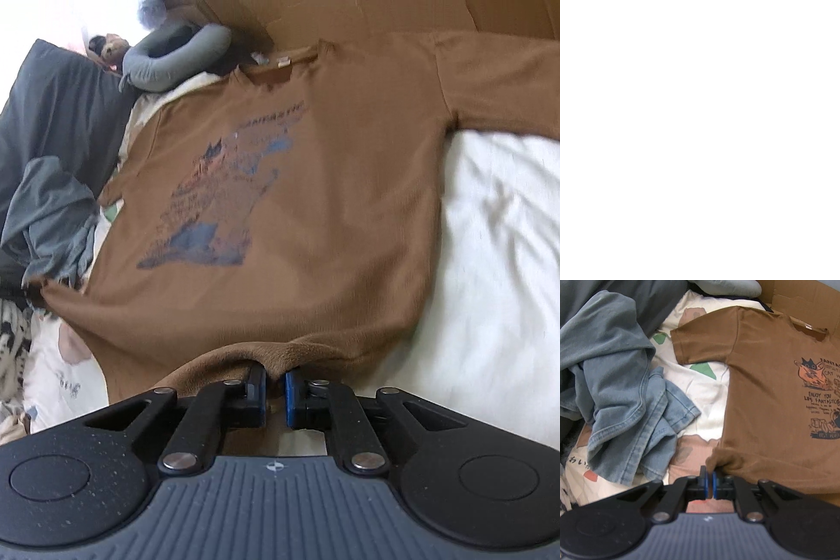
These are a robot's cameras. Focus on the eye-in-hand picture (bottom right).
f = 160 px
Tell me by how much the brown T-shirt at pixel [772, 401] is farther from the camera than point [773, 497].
192 mm.
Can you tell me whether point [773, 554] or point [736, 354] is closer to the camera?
Point [773, 554].
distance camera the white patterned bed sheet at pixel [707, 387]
290 mm.
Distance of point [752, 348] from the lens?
315 mm.
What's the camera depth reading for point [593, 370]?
211 mm.
